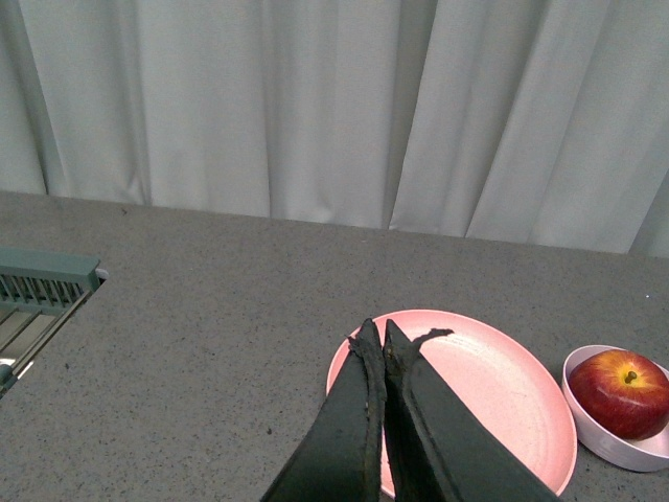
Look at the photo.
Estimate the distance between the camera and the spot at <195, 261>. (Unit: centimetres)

59.4

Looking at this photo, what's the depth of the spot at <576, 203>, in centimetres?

64.2

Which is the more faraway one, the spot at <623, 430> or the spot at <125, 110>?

spot at <125, 110>

